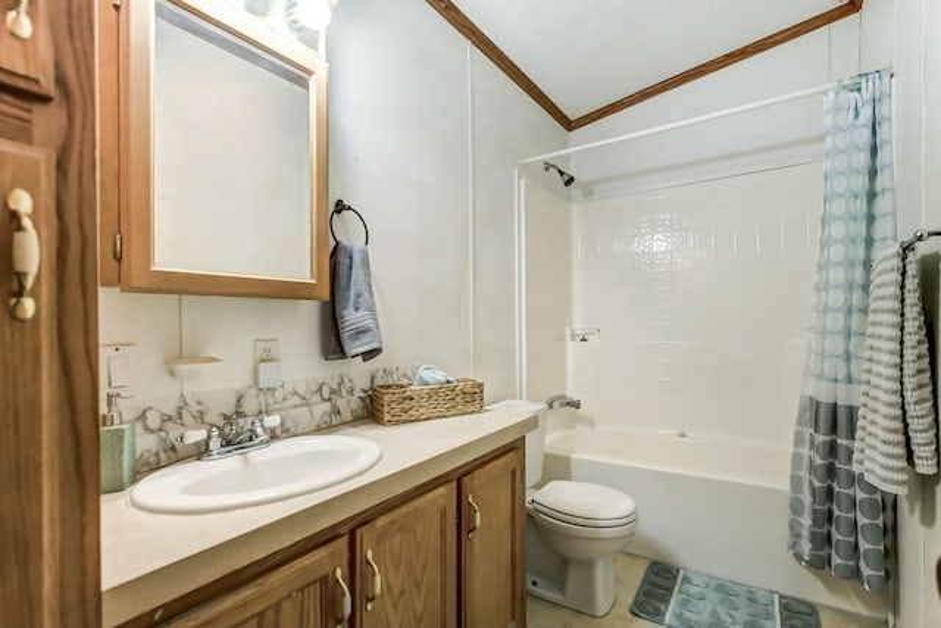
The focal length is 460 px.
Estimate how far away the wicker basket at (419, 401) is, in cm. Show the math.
Endpoints: (369, 406), (484, 396)
True size ≈ 38.9 cm
Size in the image = √((484 - 369)² + (406 - 396)²) = 115 px
Distance = focal length · true size / size in the image = 460 · 38.9 / 115 = 155.6 cm
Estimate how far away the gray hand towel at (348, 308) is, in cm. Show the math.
Endpoints: (351, 243), (351, 358)
True size ≈ 36.4 cm
Size in the image = 358 - 243 = 115 px
Distance = focal length · true size / size in the image = 460 · 36.4 / 115 = 145.6 cm
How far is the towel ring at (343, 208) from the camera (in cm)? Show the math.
Endpoints: (337, 199), (336, 243)
True size ≈ 14.4 cm
Size in the image = √((337 - 336)² + (243 - 199)²) = 44 px
Distance = focal length · true size / size in the image = 460 · 14.4 / 44 = 150.5 cm
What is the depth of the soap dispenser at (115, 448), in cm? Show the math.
Endpoints: (116, 391), (116, 491)
True size ≈ 19.7 cm
Size in the image = 491 - 391 = 100 px
Distance = focal length · true size / size in the image = 460 · 19.7 / 100 = 90.6 cm
